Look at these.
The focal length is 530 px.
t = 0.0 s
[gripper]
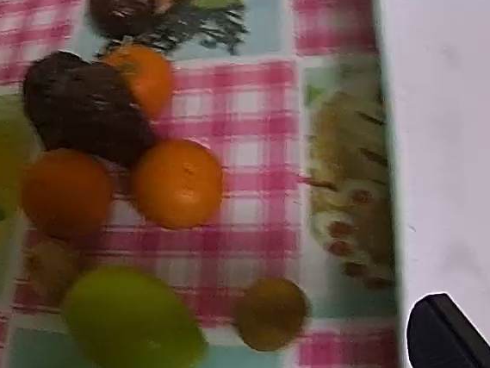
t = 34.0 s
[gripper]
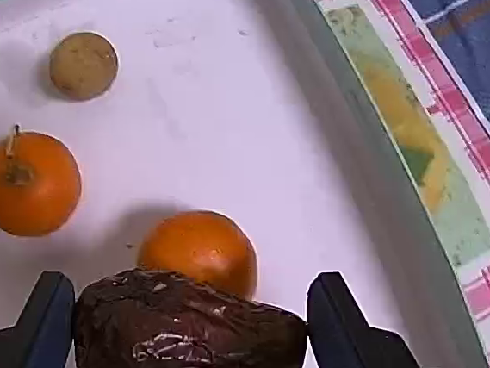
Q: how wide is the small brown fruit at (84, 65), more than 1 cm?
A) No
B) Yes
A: B) Yes
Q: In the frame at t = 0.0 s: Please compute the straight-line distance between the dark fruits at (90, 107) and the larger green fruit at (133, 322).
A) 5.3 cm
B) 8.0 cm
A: B) 8.0 cm
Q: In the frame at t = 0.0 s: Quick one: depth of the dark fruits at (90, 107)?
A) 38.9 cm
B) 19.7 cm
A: B) 19.7 cm
